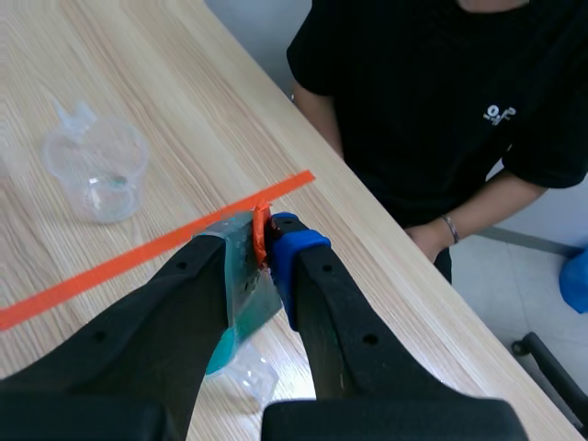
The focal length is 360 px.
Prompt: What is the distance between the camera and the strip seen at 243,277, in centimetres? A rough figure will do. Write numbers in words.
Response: Twelve centimetres

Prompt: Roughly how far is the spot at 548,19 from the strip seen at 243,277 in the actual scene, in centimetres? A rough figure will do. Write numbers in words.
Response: Fifty centimetres

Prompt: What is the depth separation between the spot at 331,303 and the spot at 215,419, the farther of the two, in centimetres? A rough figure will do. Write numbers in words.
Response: Twenty-seven centimetres

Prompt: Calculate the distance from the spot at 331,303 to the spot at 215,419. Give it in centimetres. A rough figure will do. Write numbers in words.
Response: Thirty-three centimetres

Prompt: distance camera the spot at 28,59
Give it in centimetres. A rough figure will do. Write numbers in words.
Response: Forty-nine centimetres

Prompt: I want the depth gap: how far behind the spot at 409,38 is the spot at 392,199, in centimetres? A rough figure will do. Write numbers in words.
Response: Twenty centimetres

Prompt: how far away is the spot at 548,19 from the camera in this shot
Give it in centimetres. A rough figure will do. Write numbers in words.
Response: Forty-one centimetres

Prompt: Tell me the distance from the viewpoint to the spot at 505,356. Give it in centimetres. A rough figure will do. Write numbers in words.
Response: Forty-seven centimetres

